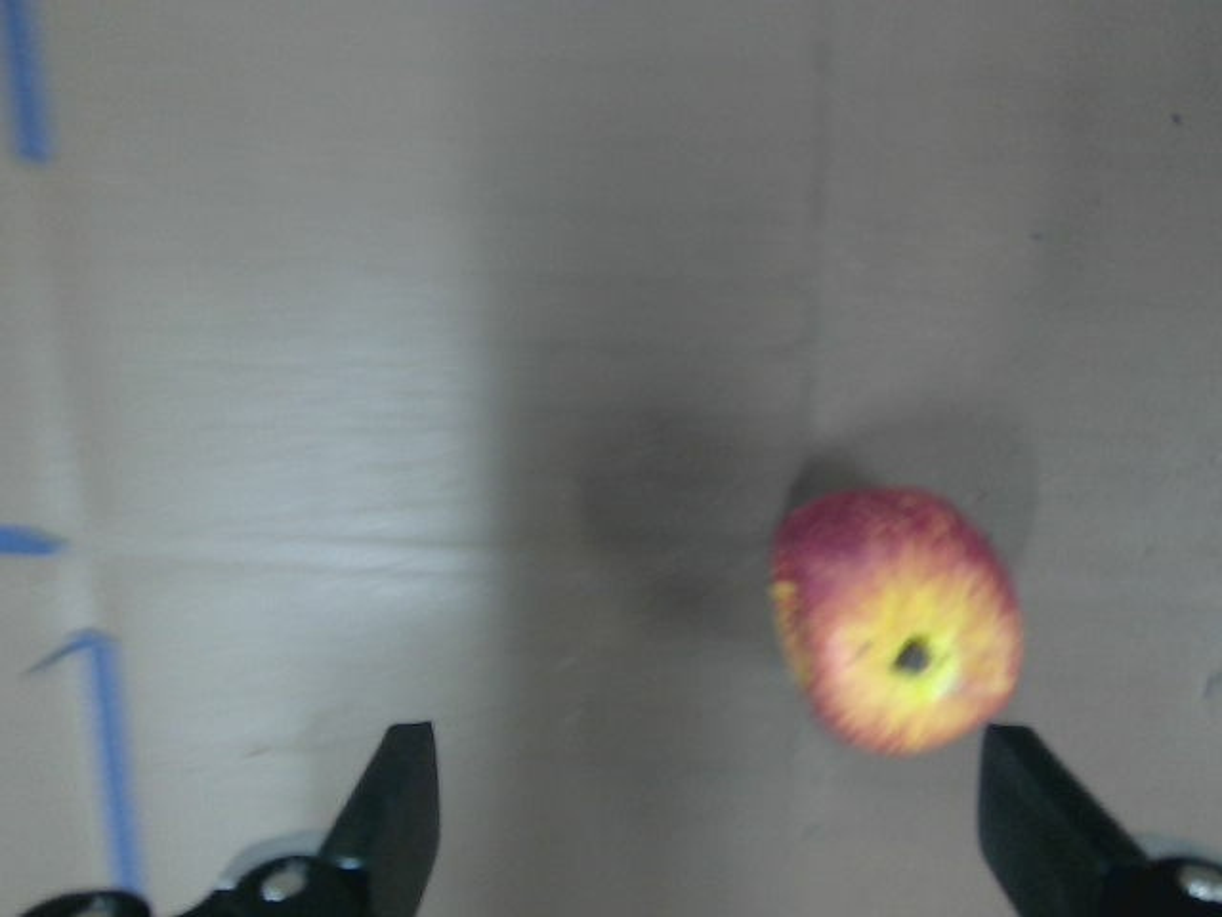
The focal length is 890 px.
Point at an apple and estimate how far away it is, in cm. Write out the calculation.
Position in the image: (892, 597)
Edges: (855, 491), (940, 746)
Span in pixels = √((940 - 855)² + (746 - 491)²) = 269 px
Actual span ≈ 6.7 cm
Distance = focal length · actual span / span in pixels = 890 · 6.7 / 269 = 22.2 cm
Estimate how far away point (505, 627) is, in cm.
28.5
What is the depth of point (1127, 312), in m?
0.26
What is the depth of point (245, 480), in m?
0.28
